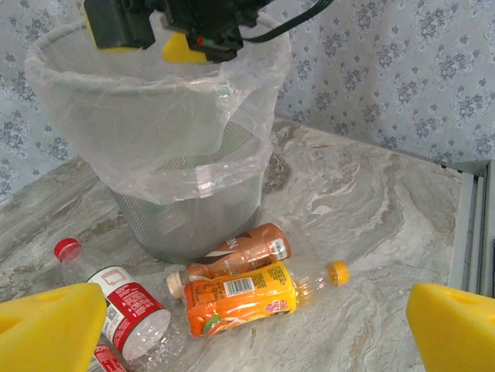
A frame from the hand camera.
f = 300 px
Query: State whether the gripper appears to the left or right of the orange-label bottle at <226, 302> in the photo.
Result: Right
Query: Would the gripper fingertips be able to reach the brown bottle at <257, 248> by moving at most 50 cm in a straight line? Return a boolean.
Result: True
